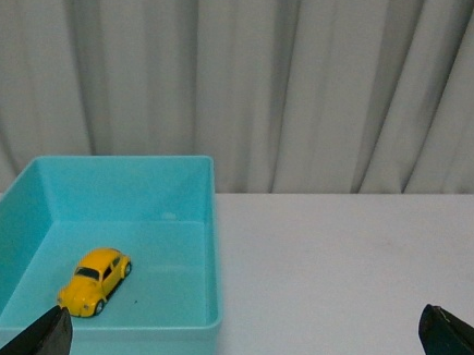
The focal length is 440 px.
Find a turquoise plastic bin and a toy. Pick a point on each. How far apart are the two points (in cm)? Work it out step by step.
Turquoise plastic bin: at (29, 229), depth ≈ 54.5 cm
Toy: at (102, 269), depth ≈ 45.4 cm
Offset in the image plane ≈ 11.9 cm
Depth offset = 54.5 − 45.4 = 9.1 cm
Straight-line distance = √(offset in the image plane² + depth offset²) = √(11.9² + 9.1²) = 15.0 cm
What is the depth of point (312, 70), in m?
0.569
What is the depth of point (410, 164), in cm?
65.8
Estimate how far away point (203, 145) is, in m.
0.627
